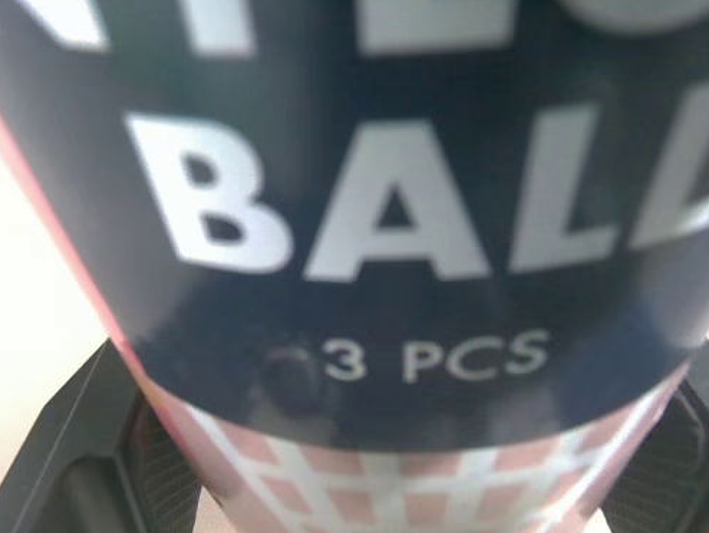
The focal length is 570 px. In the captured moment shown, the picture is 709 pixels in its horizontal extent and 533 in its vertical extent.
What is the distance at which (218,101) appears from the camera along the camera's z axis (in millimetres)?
38

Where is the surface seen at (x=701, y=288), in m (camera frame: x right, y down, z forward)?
(0.032, 0.002, 0.053)

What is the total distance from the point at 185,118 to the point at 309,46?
11 millimetres

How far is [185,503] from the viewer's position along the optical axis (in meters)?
0.070

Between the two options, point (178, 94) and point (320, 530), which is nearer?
point (178, 94)

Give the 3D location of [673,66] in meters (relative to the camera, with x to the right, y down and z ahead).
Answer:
(0.021, -0.013, 0.037)

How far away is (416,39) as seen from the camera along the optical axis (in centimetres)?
3.5

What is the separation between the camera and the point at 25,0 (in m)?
0.037

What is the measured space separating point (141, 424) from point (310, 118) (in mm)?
41

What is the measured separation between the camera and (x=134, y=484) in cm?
6.0

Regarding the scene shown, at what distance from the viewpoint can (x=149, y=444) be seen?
0.062 m

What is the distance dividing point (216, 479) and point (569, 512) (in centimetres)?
3.9

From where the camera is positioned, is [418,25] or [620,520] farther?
[620,520]

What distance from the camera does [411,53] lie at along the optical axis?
0.035 metres

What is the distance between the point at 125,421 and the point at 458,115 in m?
0.047

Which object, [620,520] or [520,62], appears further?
[620,520]

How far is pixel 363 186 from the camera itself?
4.1 cm

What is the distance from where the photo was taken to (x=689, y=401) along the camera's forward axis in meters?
0.062

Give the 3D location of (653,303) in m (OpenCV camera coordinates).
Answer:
(0.027, 0.003, 0.052)

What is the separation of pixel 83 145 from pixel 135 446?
3.3cm
